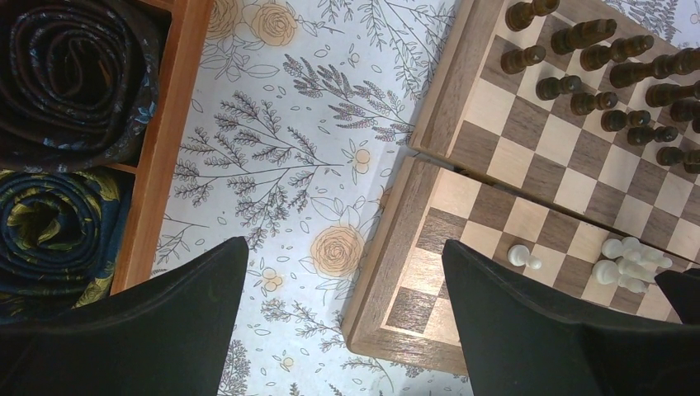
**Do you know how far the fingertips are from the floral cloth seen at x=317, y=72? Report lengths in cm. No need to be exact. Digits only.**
14

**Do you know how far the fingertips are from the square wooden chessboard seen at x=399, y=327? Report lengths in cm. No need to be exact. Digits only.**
13

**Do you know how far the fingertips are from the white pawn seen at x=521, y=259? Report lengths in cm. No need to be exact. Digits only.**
17

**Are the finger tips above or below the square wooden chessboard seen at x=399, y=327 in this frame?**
above

